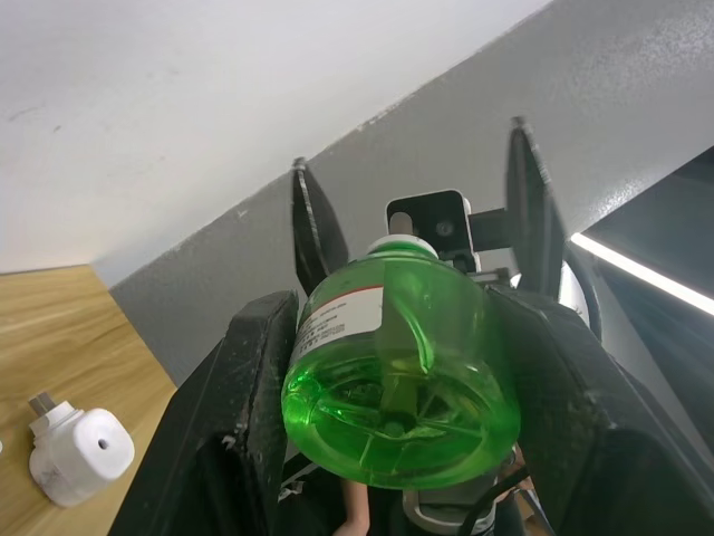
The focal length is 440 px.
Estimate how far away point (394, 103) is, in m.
0.73
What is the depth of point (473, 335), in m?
0.08
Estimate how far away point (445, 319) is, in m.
0.08
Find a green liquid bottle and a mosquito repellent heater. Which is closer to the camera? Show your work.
Green liquid bottle: at (393, 377), depth ≈ 7.3 cm
Mosquito repellent heater: at (78, 452), depth ≈ 32.4 cm
Depths: 7.3 < 32.4
Closer to the camera: green liquid bottle
